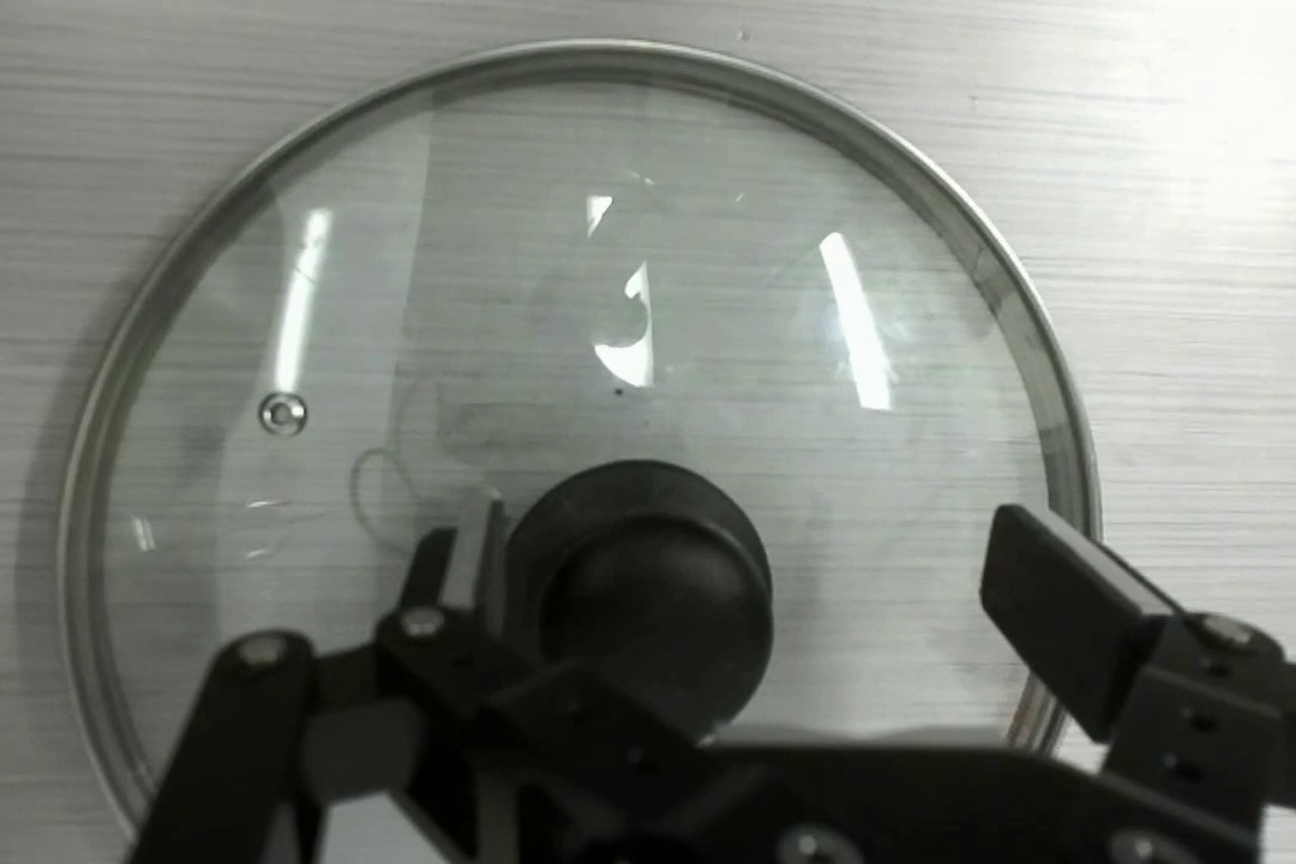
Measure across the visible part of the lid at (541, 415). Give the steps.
True size ≈ 24.1 cm
Endpoints: (75, 452), (1065, 374)
Size in the image = √((1065 - 75)² + (452 - 374)²) = 993 px
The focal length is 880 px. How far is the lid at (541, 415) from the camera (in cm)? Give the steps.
Depth = focal length · true size / size in the image = 880 · 24.1 / 993 = 21.4 cm
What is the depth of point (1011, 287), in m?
0.222
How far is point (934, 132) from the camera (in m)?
0.221
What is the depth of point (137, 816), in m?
0.209
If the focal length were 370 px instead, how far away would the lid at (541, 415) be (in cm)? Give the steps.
Depth = focal length · true size / size in the image = 370 · 24.1 / 993 = 9.0 cm
